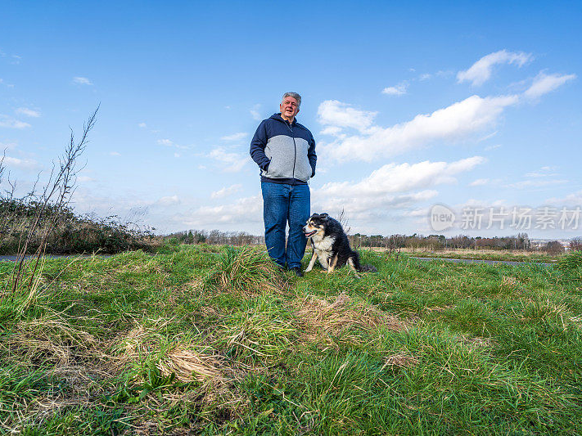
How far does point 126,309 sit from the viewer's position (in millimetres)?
3101

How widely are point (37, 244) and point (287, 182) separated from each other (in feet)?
25.8

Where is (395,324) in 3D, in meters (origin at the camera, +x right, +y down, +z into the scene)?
(1.04, 1.06, 3.07)

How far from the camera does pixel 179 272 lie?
4.60 metres

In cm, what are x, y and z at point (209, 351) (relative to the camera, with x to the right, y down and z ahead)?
(-61, 101, 229)

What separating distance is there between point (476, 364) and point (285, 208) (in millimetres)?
3375

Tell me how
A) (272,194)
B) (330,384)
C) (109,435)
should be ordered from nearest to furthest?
(109,435)
(330,384)
(272,194)

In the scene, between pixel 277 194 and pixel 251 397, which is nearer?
pixel 251 397

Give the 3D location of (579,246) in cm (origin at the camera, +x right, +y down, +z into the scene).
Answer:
(1522, 153, 1649)

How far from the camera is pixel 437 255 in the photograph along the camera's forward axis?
669 inches

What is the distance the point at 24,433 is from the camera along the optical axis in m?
1.47

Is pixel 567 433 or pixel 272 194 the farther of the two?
pixel 272 194

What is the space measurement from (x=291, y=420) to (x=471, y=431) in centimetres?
100

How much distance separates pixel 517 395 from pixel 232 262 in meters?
3.00

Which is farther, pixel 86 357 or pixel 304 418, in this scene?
pixel 86 357

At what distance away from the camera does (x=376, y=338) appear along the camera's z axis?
8.49 ft

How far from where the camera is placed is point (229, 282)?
146 inches

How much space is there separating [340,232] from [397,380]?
3.86m

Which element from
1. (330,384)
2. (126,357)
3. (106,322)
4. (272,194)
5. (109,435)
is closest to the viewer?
(109,435)

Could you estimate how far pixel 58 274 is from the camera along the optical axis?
12.8ft

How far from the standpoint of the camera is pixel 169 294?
138 inches

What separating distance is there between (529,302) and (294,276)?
123 inches

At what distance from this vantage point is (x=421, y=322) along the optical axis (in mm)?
3267
